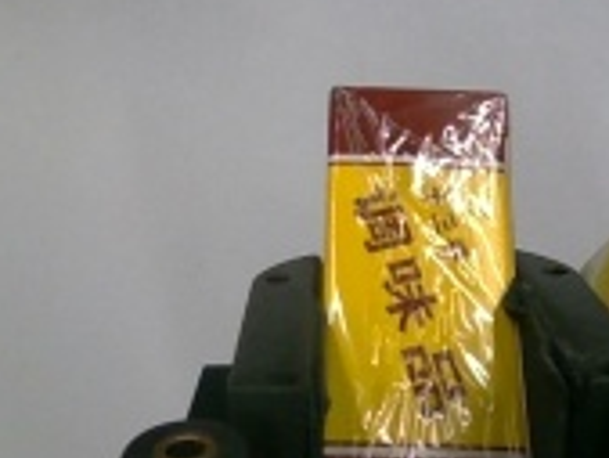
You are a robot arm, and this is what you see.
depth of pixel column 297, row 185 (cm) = 31
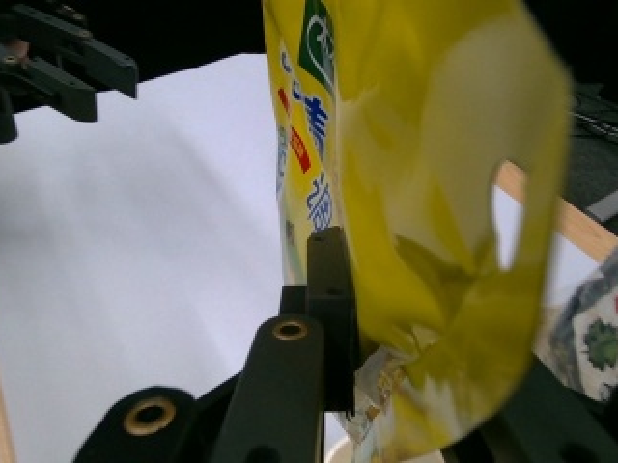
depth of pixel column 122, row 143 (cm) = 50
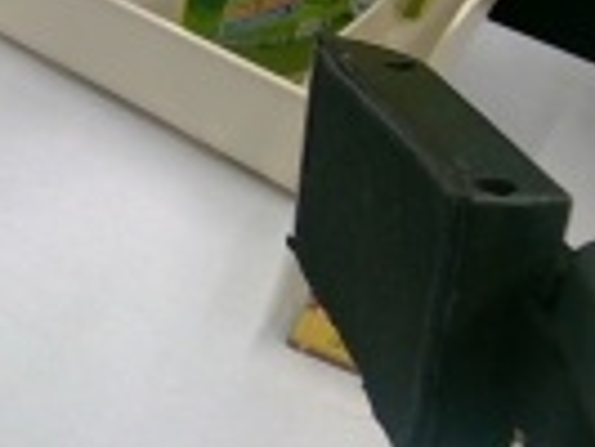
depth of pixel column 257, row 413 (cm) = 30
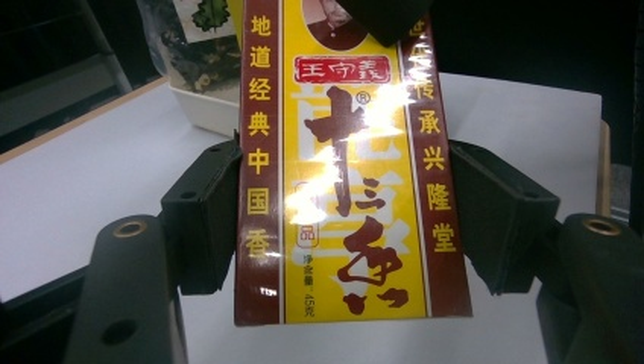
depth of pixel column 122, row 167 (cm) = 32
